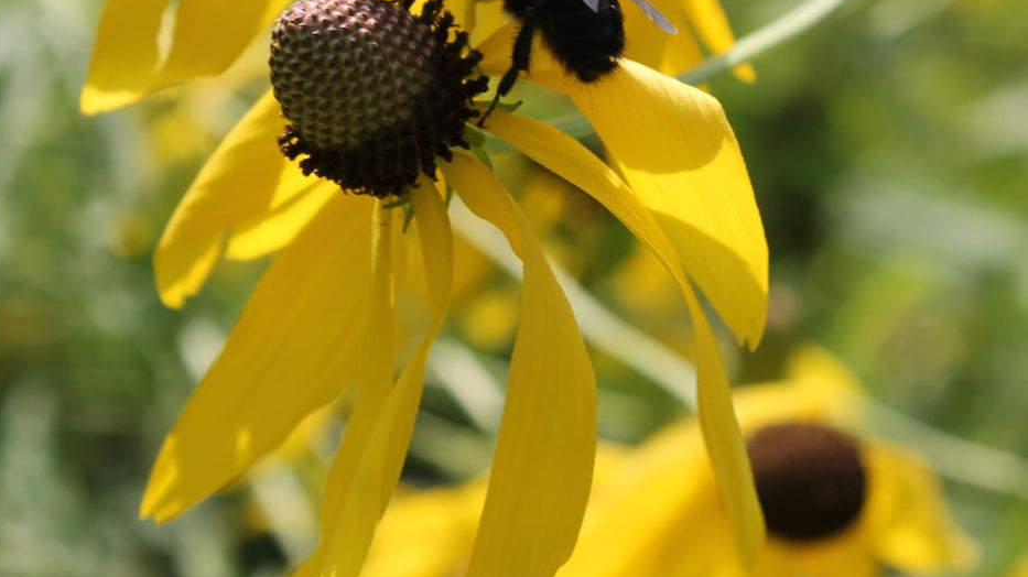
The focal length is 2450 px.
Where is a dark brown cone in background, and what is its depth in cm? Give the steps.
Pixel: (808, 479)
Opposite edges: (768, 426), (844, 531)
Size in pixels = √((844 − 768)² + (531 − 426)²) = 130 px
Physical size ≈ 1.2 cm
Distance from the camera = focal length × physical size ÷ size in pixels = 2450 × 1.2 ÷ 130 = 22.6 cm
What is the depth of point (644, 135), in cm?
16.4
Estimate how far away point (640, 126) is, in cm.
16.4
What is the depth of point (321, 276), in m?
0.180
